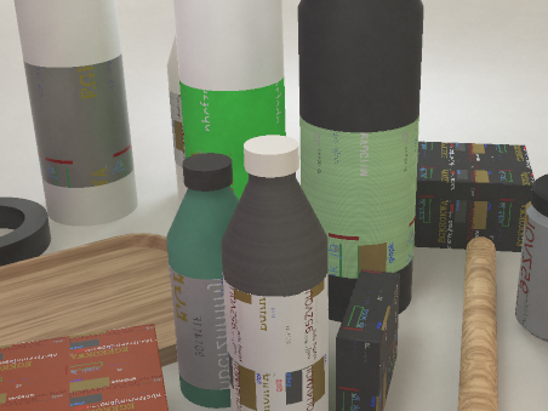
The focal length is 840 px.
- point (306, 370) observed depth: 489 mm
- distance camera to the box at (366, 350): 503 mm
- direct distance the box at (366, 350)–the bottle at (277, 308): 72 mm
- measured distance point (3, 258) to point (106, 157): 133 mm
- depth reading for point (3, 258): 732 mm
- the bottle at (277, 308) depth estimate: 466 mm
